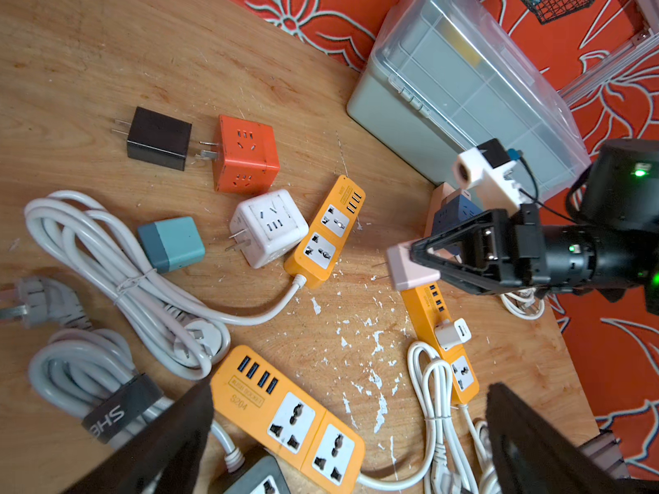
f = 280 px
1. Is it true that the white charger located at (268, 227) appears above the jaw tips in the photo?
yes
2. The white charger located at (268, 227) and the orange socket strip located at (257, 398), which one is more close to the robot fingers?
orange socket strip
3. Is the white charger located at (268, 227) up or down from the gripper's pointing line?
down
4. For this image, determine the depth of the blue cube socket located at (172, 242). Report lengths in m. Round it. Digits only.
0.25
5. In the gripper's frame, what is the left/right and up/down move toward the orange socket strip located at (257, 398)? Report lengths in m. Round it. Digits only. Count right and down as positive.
[-0.08, 0.13]
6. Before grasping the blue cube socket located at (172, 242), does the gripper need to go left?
yes
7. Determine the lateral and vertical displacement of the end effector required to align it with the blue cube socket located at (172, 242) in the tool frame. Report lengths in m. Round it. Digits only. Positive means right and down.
[-0.16, 0.03]
